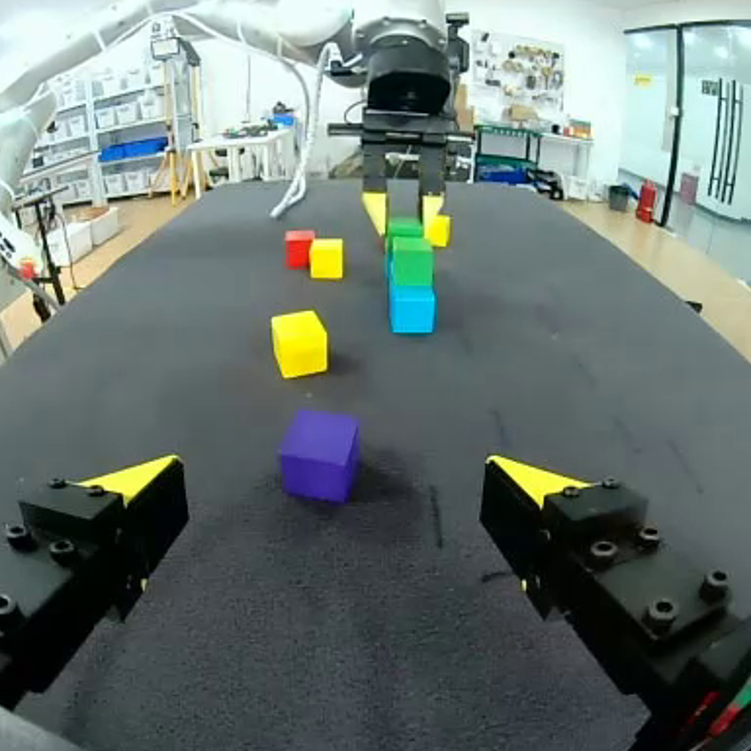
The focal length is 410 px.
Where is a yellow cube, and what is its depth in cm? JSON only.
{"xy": [300, 337], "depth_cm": 25.3}
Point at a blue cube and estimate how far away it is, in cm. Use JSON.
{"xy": [411, 304], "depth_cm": 29.9}
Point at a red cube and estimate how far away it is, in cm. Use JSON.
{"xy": [294, 239], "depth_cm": 41.7}
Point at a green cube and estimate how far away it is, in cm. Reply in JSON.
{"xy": [411, 253], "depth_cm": 30.0}
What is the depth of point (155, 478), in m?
0.086
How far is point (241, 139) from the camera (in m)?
2.351
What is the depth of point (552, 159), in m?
4.270
